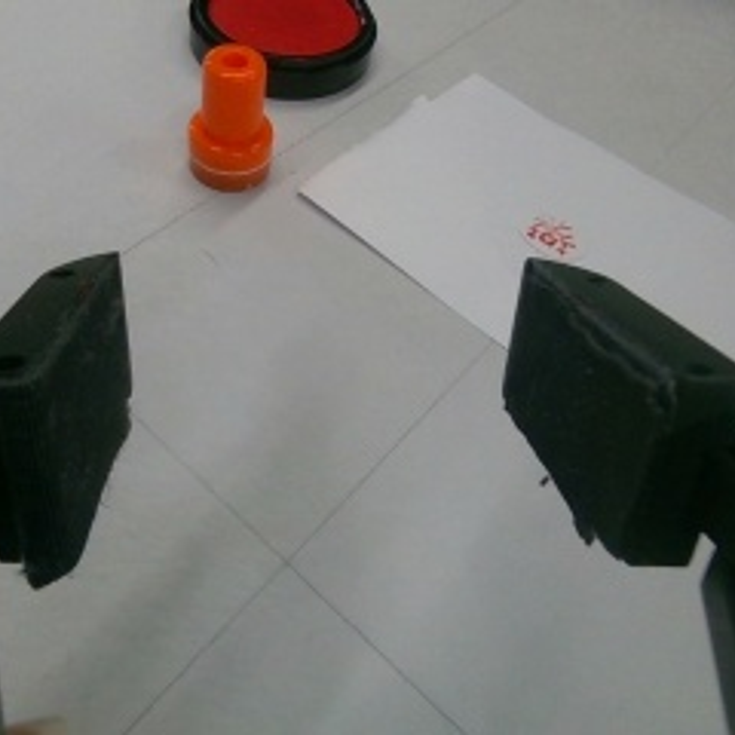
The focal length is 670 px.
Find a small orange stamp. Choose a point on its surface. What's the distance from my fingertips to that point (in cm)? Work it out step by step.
Where the fingertips would meet: pixel (305, 339), depth ≈ 10.8 cm
Small orange stamp: pixel (231, 120), depth ≈ 18.9 cm
Ahead = object depth − fingertip depth = 18.9 − 10.8 = 8.1 cm
Right of the fingertips ≈ -1.7 cm
Down from the fingertips ≈ -6.6 cm
Distance = √(ahead² + right² + down²) = √(8.1² + (-1.7)² + (-6.6)²) = 10.6 cm
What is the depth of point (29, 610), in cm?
13.3
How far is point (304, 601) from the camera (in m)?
0.140
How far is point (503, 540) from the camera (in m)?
0.153
